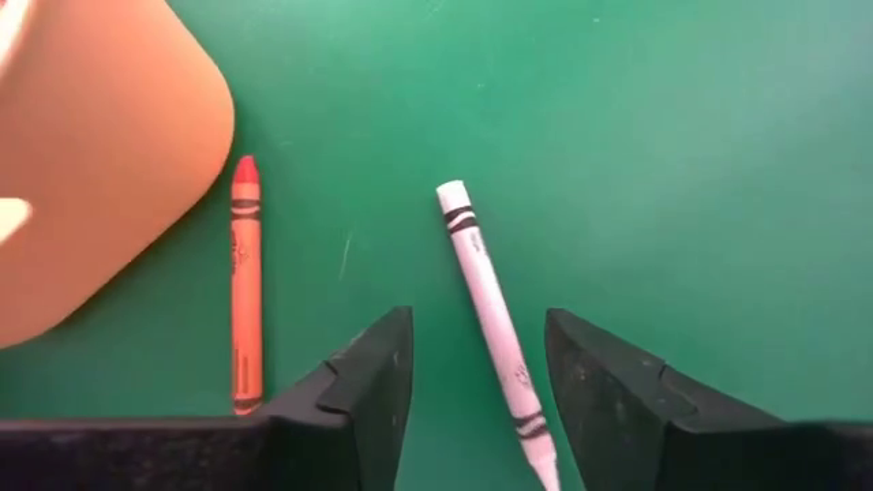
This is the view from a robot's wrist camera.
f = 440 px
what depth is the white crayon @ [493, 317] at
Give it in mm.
126 mm
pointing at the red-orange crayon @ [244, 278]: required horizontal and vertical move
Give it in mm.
70 mm to the left, 1 mm up
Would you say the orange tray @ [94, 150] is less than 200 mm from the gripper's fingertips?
yes
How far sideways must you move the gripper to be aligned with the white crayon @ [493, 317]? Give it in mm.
5 mm to the right
